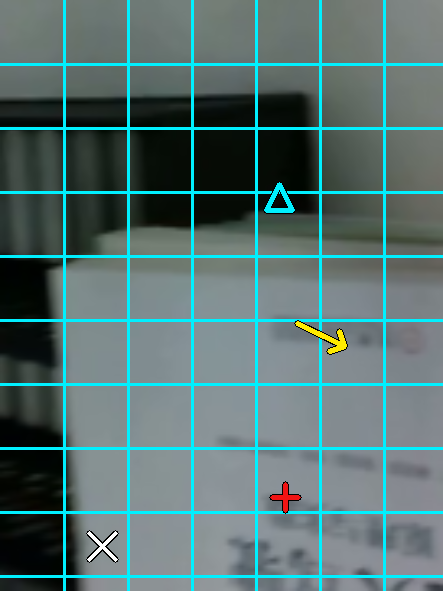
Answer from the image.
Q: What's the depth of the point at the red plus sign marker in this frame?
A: 307 millimetres
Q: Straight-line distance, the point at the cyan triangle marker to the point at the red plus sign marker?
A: 132 millimetres
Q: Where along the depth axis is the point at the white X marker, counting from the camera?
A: 350 millimetres
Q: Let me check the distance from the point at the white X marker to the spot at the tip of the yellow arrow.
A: 114 millimetres
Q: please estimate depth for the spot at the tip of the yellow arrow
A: 283 millimetres
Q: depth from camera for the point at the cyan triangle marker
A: 405 millimetres
